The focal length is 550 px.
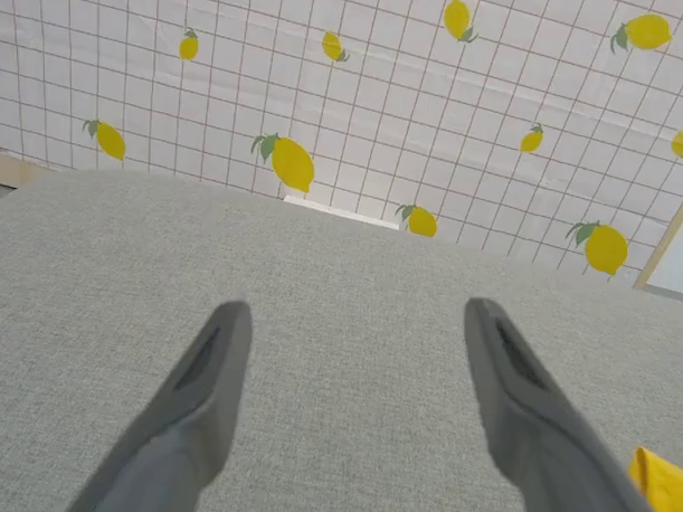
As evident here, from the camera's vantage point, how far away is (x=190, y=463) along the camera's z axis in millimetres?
80

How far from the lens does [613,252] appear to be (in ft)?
3.24

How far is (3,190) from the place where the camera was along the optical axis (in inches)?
41.60

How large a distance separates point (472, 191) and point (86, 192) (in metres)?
0.69

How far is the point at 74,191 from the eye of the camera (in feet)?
1.44

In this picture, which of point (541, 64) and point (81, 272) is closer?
point (81, 272)

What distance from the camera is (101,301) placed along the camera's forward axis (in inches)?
12.39

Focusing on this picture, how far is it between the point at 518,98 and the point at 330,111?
1.002ft

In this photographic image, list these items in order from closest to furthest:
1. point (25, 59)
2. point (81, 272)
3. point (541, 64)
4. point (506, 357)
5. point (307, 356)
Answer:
1. point (506, 357)
2. point (307, 356)
3. point (81, 272)
4. point (541, 64)
5. point (25, 59)

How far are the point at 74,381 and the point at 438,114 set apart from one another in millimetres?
771

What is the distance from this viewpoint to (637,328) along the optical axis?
16.30 inches

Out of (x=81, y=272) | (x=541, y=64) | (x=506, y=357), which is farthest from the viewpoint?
(x=541, y=64)

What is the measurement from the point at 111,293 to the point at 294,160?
0.69m

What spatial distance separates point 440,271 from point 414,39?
55.9 centimetres

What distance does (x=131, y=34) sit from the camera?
2.966ft

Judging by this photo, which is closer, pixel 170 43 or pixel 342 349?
pixel 342 349

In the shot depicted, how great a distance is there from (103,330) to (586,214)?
878 millimetres

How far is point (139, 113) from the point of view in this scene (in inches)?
38.15

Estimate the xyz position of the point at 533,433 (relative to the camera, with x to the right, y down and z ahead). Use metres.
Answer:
(0.026, 0.024, 0.073)

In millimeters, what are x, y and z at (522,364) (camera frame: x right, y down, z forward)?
(29, 17, 86)

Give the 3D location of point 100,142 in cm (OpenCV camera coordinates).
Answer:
(-44.5, -21.0, 100.3)

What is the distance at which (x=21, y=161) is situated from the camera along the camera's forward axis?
3.420 feet

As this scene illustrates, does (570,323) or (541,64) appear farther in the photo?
(541,64)
